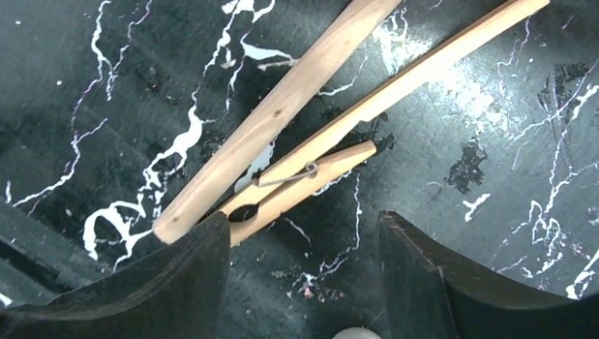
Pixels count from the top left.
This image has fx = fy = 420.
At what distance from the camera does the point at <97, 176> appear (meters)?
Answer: About 0.197 m.
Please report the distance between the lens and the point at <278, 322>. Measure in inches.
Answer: It's roughly 8.4 in from the lens.
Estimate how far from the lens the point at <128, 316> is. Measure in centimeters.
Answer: It's 6.6 cm away.
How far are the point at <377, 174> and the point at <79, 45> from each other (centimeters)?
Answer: ~14.3 cm
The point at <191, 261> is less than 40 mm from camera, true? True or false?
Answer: false
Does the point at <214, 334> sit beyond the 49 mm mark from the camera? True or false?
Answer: true
